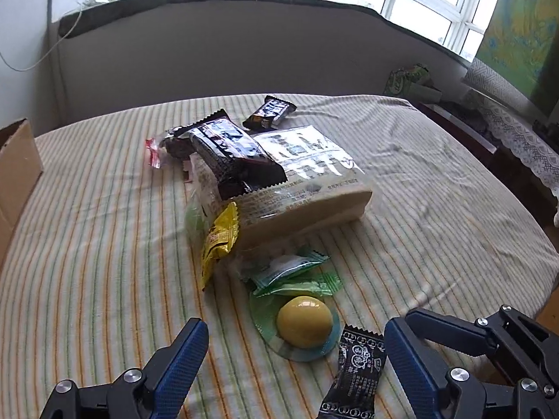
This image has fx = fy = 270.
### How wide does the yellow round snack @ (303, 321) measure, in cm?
2.8cm

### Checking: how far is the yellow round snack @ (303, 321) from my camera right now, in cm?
12.6cm

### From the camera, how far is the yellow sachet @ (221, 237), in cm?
12.1cm

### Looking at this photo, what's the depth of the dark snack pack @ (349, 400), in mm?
112mm

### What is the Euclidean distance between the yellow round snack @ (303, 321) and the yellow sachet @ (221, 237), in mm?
56mm

